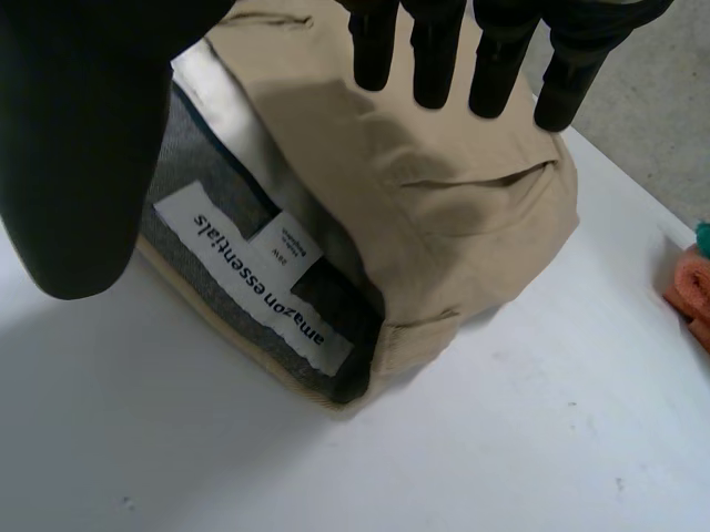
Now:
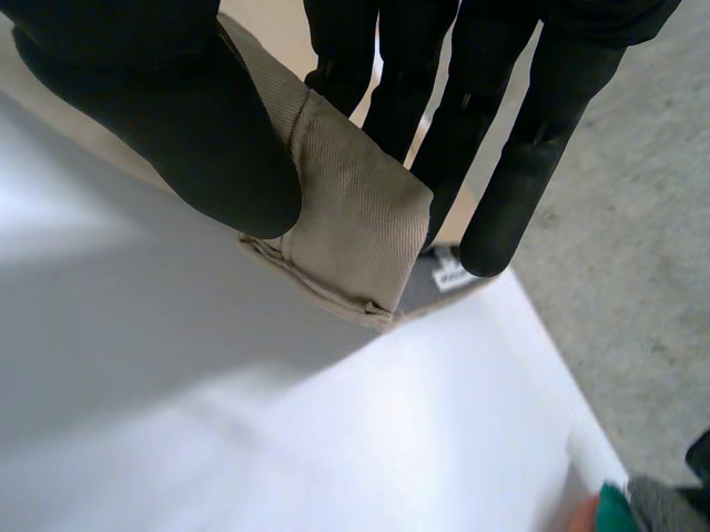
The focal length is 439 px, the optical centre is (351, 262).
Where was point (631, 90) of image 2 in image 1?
out of view
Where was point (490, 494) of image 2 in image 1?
[610, 240]
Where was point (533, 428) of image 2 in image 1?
[625, 212]
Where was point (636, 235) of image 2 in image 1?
[669, 41]
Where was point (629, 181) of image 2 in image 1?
out of view
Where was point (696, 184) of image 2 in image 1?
out of view
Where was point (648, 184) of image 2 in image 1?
out of view
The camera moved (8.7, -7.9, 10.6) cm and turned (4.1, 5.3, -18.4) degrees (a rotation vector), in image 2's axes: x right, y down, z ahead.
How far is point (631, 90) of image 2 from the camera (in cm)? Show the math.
Same point in image 1: out of view, so can't triangulate
Estimated depth: about 50.1 cm
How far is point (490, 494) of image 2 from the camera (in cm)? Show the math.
Same point in image 1: (610, 240)
Lens distortion: small
Without the rotation = (610, 240) rotated by (-4.1, -5.3, 18.4) degrees = (549, 344)
Parallax in y = 344 - 494 = -150 px
Pixels from centre = 344 - 262 = 82 px
Depth = (focal length * move down - pixels from centre * move ahead) / parallax = (439 * (-7.9) - 82 * 10.6) / (-150) = (-3468.1 - 869.2) / (-150) = -4337.3 / (-150) = 28.9 cm
